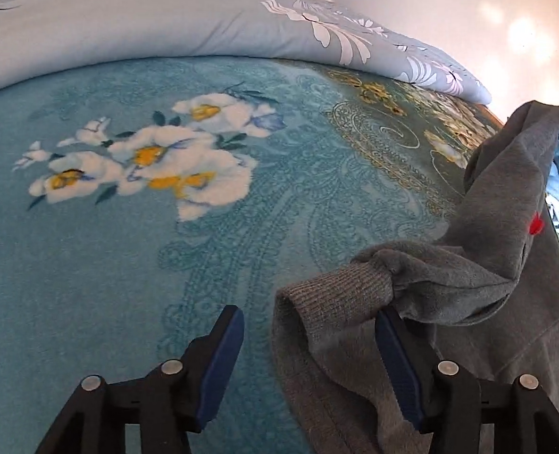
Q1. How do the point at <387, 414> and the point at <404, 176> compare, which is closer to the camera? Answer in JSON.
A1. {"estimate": "point at <387, 414>"}

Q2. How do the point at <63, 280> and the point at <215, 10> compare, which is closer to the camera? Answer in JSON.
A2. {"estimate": "point at <63, 280>"}

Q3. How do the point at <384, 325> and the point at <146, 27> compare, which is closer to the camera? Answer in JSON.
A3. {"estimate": "point at <384, 325>"}

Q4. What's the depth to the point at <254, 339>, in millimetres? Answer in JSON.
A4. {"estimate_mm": 136}

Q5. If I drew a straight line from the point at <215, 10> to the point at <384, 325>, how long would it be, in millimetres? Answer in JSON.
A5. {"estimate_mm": 407}

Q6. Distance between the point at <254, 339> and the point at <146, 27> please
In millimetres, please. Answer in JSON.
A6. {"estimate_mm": 344}

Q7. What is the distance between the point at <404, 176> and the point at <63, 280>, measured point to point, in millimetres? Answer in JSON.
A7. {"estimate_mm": 296}

